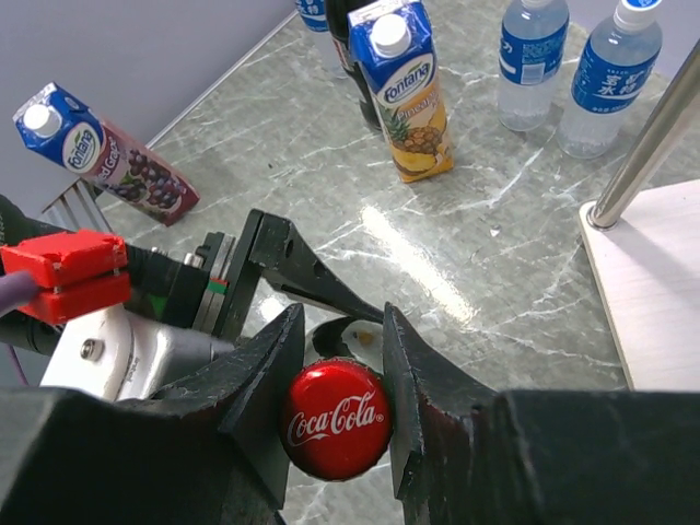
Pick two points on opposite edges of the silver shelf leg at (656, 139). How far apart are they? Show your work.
True size ≈ 2.4 cm
Endpoints: (642, 131), (672, 150)
Size in the image = √((672 − 642)² + (150 − 131)²) = 36 px
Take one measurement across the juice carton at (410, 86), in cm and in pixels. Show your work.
True size ≈ 6.3 cm
Endpoints: (373, 97), (437, 79)
Size in the image = √((437 − 373)² + (97 − 79)²) = 66 px
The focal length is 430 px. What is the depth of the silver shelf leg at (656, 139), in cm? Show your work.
Depth = focal length × true size / size in the image = 430 × 2.4 / 36 = 28.7 cm
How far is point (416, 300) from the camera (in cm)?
53.1
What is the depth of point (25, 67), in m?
0.576
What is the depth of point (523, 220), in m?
0.523
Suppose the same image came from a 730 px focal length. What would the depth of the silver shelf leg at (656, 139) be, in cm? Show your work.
Depth = focal length × true size / size in the image = 730 × 2.4 / 36 = 48.7 cm
